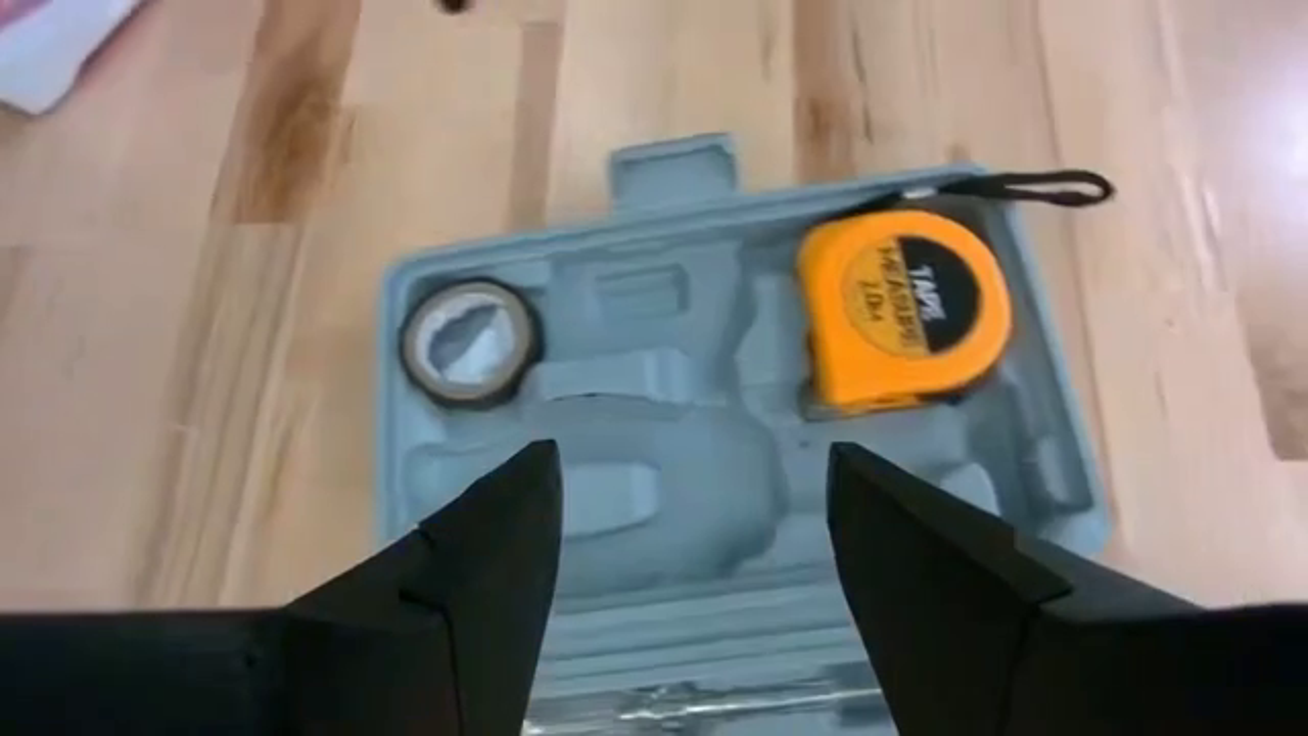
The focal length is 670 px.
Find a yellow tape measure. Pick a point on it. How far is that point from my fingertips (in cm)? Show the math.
Where the fingertips would meet: pixel (716, 484), depth ≈ 10.9 cm
Yellow tape measure: pixel (902, 277), depth ≈ 19.8 cm
Ahead = object depth − fingertip depth = 19.8 − 10.9 = 8.9 cm
Right of the fingertips ≈ 6.4 cm
Down from the fingertips ≈ -4.6 cm
Total distance = √(ahead² + right² + down²) = √(8.9² + 6.4² + (-4.6)²) = 11.9 cm
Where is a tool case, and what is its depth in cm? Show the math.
Position in the image: (702, 622)
Edge pixels: (377, 434), (1084, 434)
Size in the image = 1084 − 377 = 707 px
Physical size ≈ 20.7 cm
Depth = focal length × physical size / size in the image = 670 × 20.7 / 707 = 19.6 cm
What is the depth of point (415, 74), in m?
0.27
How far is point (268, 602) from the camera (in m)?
0.22
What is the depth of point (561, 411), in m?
0.21
